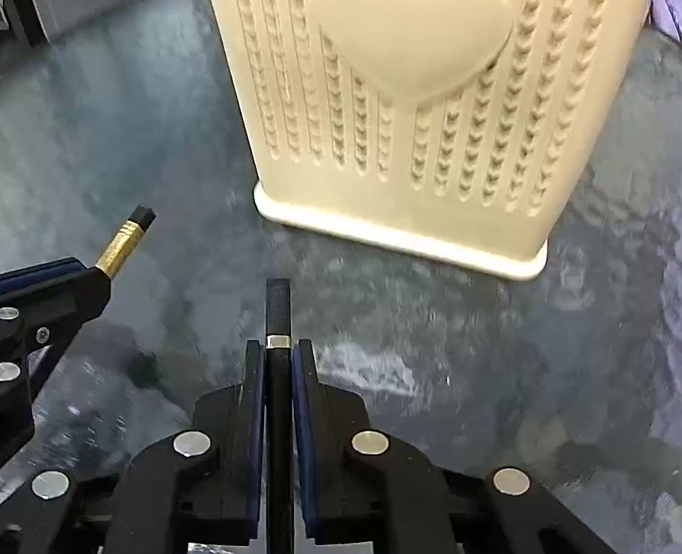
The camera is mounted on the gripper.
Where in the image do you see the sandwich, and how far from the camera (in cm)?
I'd need a view that shows the sandwich, and this one doesn't.

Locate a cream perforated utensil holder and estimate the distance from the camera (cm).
(410, 50), 12 centimetres

